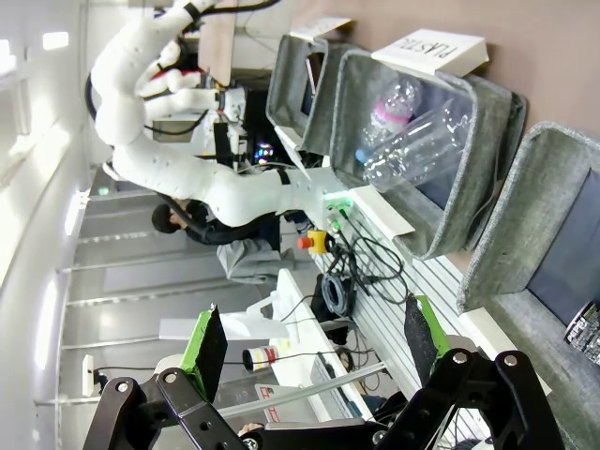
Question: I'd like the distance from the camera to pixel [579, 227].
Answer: 0.27 m

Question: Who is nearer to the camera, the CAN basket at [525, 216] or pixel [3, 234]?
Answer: The CAN basket at [525, 216]

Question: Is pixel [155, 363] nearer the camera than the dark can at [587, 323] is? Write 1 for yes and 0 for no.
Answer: 0

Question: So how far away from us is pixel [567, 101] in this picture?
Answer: 0.27 m

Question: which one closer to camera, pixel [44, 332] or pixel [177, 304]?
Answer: Pixel [44, 332]

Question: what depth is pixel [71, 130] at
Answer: 3.69 m

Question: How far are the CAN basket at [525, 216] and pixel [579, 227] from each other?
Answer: 0.07 m

